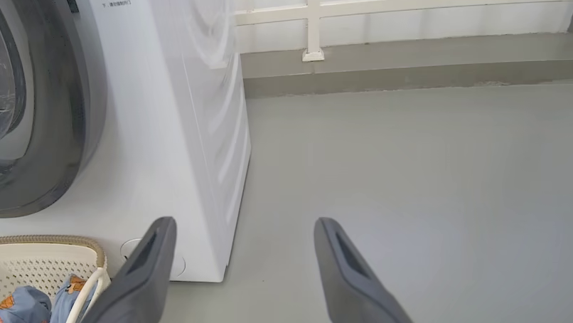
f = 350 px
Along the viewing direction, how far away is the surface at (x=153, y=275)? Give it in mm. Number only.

78

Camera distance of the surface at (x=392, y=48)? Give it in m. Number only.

1.280

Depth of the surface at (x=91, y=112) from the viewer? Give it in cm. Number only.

32.9

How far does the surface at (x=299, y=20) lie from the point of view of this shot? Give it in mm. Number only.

1210

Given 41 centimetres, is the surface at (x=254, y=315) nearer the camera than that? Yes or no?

No

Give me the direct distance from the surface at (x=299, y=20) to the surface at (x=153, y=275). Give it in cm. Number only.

123.8

